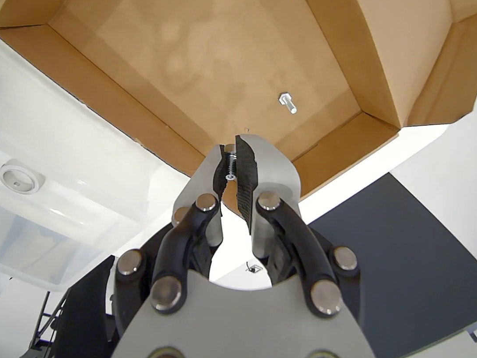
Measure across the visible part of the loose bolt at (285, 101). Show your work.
Actual span: about 3.1 cm
Endpoints: (282, 92), (291, 114)
Span in the image = sqrt((291 - 282)^2 + (114 - 92)^2) = 24 px
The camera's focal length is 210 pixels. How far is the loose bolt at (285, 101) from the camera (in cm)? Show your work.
Depth = focal length * actual span / span in the image = 210 * 3.1 / 24 = 27.1 cm
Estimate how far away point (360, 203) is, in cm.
94.1
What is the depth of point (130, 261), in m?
0.069
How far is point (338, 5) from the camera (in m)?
0.176
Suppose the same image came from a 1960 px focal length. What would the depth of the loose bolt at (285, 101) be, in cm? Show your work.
Depth = focal length * actual span / span in the image = 1960 * 3.1 / 24 = 253.2 cm
